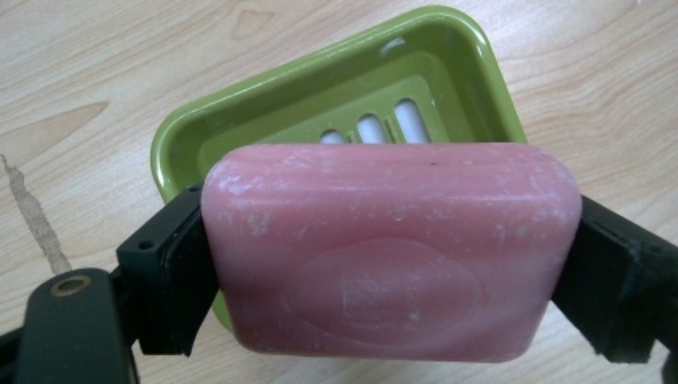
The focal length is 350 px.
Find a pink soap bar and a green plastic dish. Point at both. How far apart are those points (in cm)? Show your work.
Pink soap bar: at (389, 245), depth ≈ 7.0 cm
Green plastic dish: at (422, 60), depth ≈ 14.3 cm
Offset across the image ≈ 7.0 cm
Depth offset = 14.3 - 7.0 = 7.3 cm
Straight-line distance = √(offset across the image² + depth offset²) = √(7.0² + 7.3²) = 10.1 cm
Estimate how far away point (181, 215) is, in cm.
7.7
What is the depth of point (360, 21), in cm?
15.7
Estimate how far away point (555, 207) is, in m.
0.066
